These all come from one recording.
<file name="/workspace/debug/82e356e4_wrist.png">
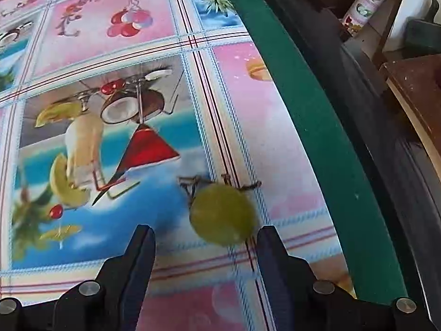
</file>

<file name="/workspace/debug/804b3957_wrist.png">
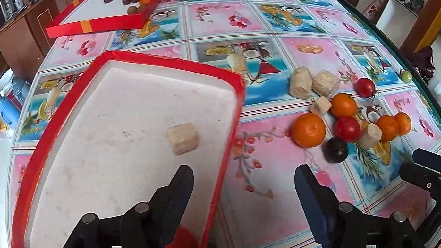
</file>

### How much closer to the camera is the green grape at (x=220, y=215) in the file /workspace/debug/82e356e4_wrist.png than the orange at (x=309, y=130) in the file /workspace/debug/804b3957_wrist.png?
7.1 cm

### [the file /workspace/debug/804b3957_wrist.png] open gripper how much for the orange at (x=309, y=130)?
3.8 cm

